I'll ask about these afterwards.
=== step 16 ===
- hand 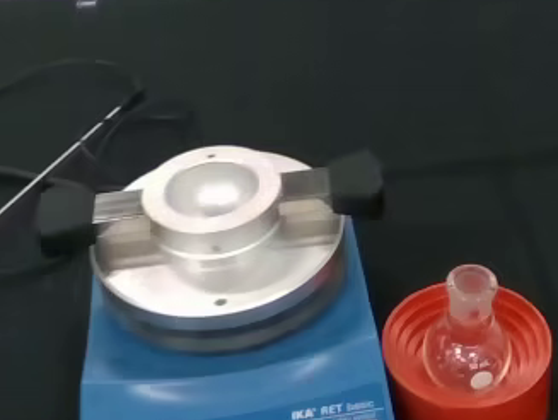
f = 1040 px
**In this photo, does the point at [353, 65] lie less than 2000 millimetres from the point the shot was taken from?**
Yes

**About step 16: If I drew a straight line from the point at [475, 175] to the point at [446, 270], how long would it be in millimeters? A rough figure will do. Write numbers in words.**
One hundred five millimetres

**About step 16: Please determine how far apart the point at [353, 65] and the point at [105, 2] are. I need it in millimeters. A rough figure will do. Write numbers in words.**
Two hundred seventy-two millimetres

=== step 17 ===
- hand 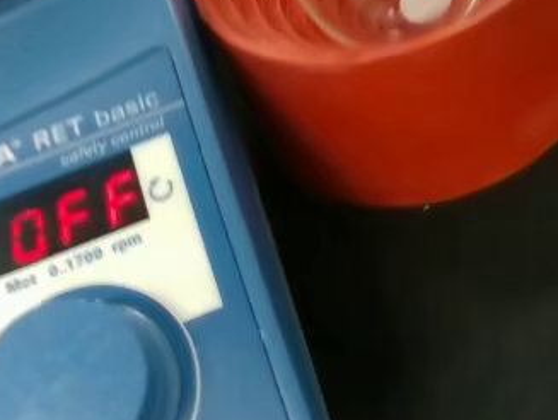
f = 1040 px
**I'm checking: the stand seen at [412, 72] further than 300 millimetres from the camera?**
No

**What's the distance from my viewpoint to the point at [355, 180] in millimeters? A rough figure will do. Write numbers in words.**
Two hundred forty-six millimetres

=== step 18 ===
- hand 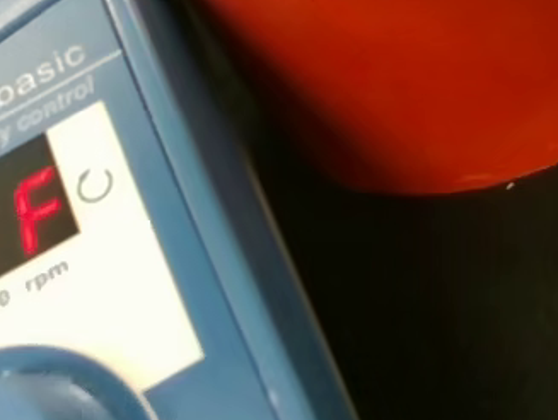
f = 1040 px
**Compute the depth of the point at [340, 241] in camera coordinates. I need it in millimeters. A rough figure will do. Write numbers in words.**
One hundred seventy-eight millimetres

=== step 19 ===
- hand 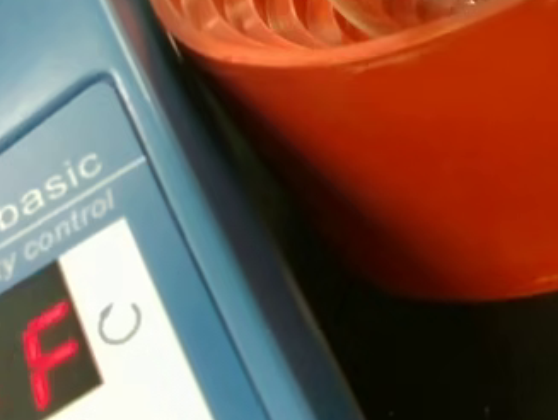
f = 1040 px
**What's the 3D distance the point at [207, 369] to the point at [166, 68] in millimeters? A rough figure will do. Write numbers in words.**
Forty-nine millimetres

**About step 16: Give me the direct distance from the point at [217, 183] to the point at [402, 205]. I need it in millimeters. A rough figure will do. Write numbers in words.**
One hundred eighty-seven millimetres

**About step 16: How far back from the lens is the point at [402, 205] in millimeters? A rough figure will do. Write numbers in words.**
Seven hundred thirty-seven millimetres

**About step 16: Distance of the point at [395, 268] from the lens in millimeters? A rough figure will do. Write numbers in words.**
Six hundred eighty-seven millimetres

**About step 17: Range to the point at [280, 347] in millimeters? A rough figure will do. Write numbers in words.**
One hundred ninety millimetres

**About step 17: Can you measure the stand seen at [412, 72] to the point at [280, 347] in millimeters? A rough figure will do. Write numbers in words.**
Sixty-five millimetres

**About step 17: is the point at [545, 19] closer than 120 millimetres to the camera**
No

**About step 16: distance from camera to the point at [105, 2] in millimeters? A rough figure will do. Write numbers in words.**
One thousand twelve millimetres

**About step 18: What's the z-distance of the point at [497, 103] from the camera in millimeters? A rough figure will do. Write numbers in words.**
One hundred fifty-seven millimetres

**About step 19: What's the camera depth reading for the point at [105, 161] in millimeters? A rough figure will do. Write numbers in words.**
One hundred twenty millimetres

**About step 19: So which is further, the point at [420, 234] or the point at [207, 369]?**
The point at [420, 234]

